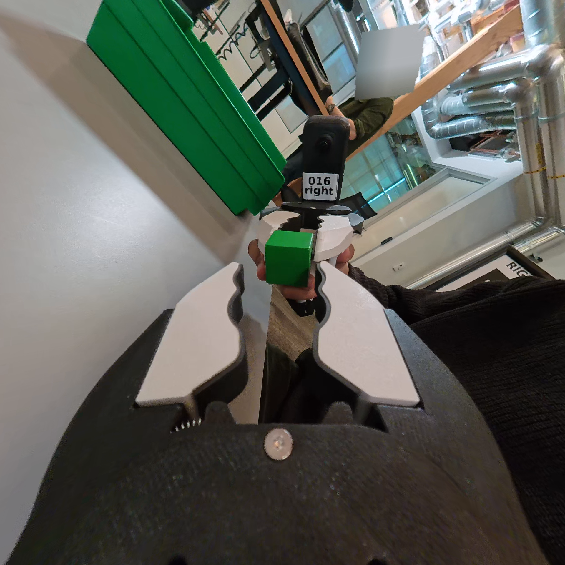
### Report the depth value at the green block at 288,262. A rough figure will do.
The green block at 288,262 sits about 133 millimetres away.

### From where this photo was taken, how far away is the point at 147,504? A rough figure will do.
Close to 42 millimetres.

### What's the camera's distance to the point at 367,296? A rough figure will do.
98 millimetres from the camera.

